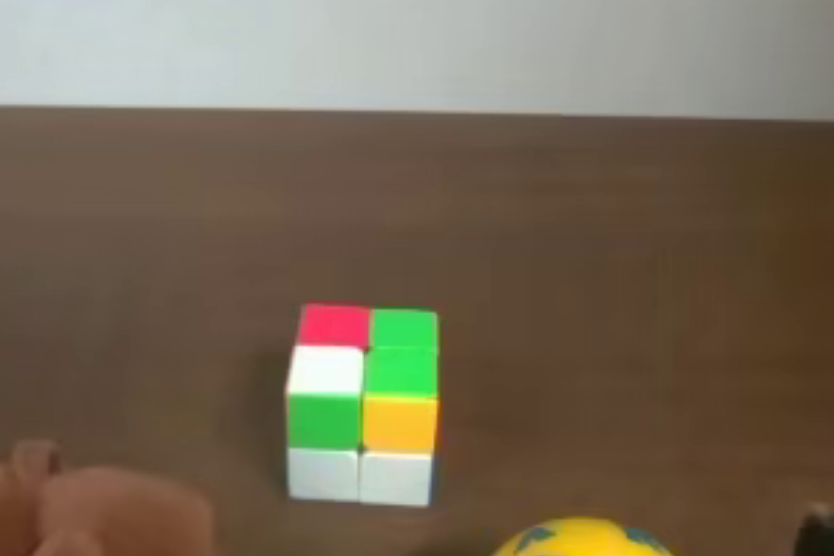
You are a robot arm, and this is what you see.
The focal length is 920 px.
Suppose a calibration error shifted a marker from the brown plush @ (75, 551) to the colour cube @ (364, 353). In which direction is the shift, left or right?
right

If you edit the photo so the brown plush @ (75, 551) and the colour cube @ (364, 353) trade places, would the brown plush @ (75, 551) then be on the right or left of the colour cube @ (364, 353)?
right

